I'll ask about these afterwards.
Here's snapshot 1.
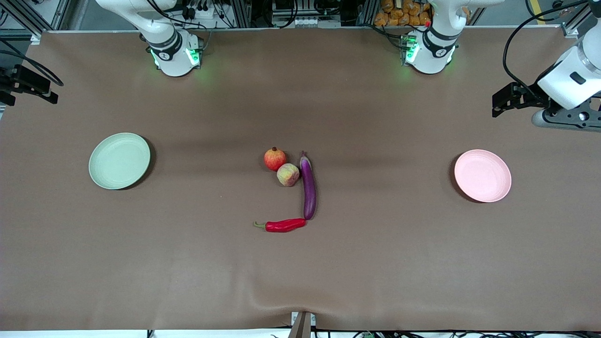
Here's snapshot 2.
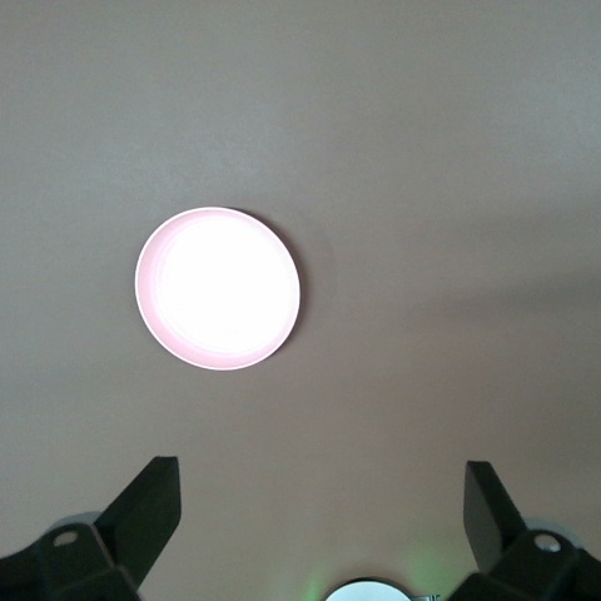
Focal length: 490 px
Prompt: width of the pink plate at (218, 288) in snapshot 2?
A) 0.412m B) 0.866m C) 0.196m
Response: C) 0.196m

